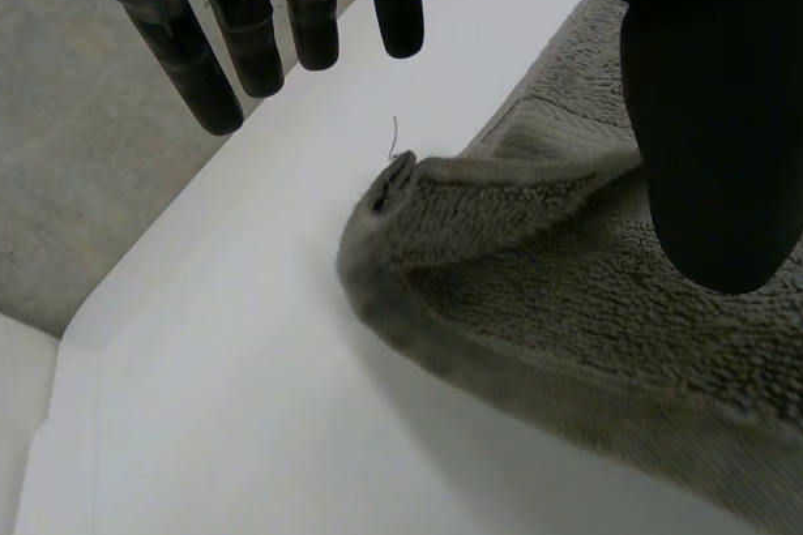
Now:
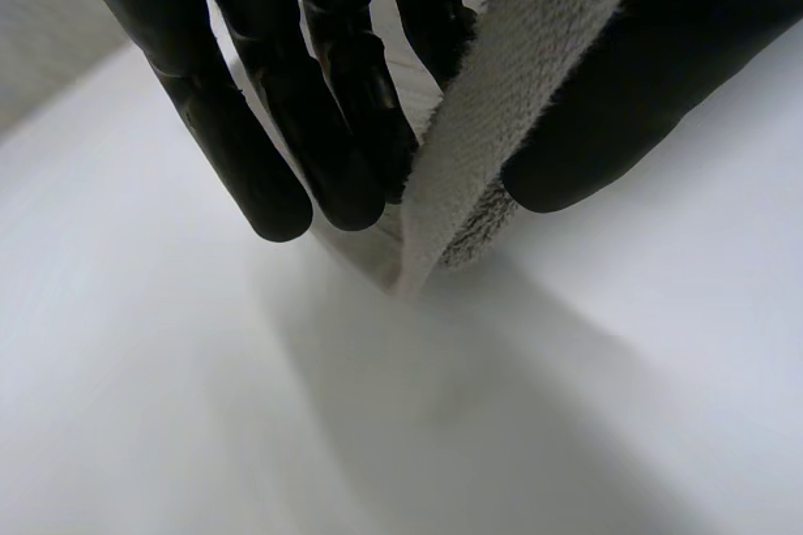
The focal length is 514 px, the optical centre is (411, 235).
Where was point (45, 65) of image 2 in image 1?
[125, 198]
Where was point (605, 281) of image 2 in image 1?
out of view
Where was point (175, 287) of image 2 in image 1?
[287, 464]
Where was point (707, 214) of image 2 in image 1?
out of view
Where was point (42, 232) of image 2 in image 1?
[132, 387]
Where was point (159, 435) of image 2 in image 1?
out of view
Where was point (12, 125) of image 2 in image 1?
[102, 264]
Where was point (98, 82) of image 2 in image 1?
[176, 205]
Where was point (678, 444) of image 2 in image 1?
out of view
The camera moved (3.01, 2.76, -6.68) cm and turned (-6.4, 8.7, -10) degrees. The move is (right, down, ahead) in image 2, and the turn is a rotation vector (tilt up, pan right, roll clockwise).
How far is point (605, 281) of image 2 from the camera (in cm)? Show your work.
Match in image 1: out of view, so can't triangulate
Depth by eye ≈ 16.5 cm
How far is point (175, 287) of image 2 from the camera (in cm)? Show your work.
Match in image 1: (287, 464)
Lens distortion: small
With the camera's turn undone = (287, 464) rotated by (6.4, -8.7, 10) degrees = (174, 377)
Disparity in y = 377 − 287 = 90 px
Pixels from centre = 377 − 235 = 142 px
Depth = (focal length × move down − pixels from centre × move ahead) ÷ disparity = (514 × 2.76 − 142 × (-6.68)) ÷ 90 = (1418.64 − (-948.56)) ÷ 90 = 2367.2 ÷ 90 = 26.3 cm
